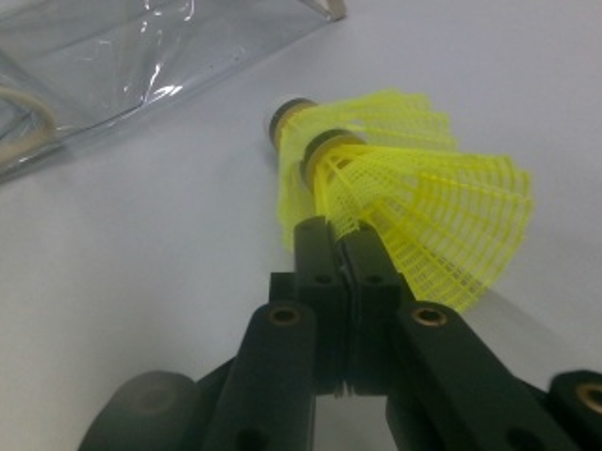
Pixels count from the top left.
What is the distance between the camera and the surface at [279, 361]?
6 cm
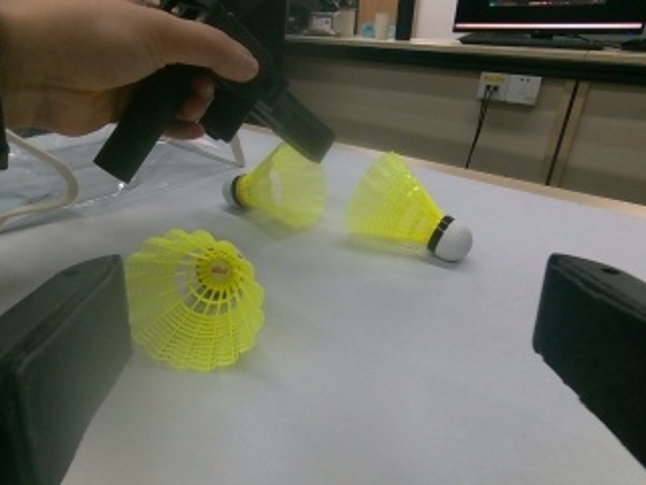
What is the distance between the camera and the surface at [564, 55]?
128 cm
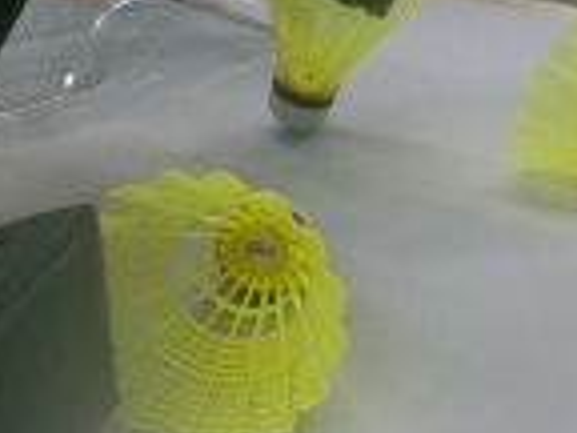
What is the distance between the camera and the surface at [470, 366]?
22 cm
